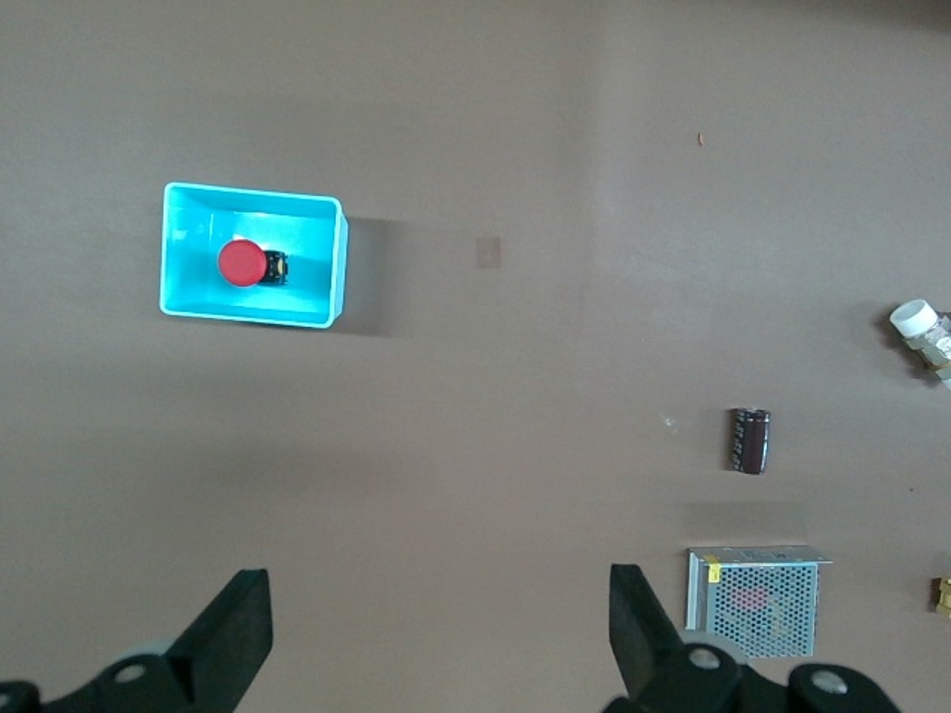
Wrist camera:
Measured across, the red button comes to 38 millimetres.
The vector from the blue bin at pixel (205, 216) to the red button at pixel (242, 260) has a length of 94 millimetres.
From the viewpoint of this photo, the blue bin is 521 millimetres away.
